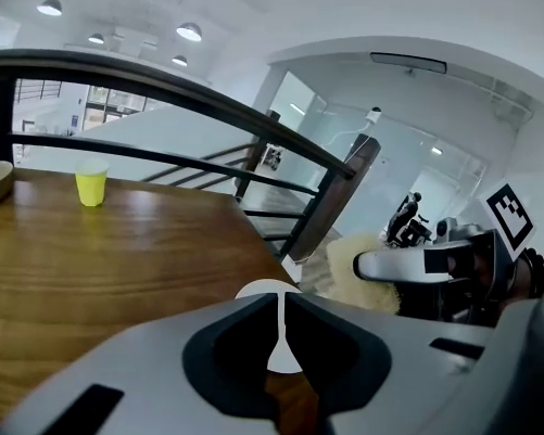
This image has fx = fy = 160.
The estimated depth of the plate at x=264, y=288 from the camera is twenty-eight centimetres.
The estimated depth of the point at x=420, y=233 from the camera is three hundred sixty-three centimetres.
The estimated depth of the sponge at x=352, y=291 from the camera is fourteen centimetres.
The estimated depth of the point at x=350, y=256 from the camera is fifteen centimetres.
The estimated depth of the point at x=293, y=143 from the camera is sixty-two centimetres.
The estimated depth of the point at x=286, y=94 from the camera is three hundred five centimetres.
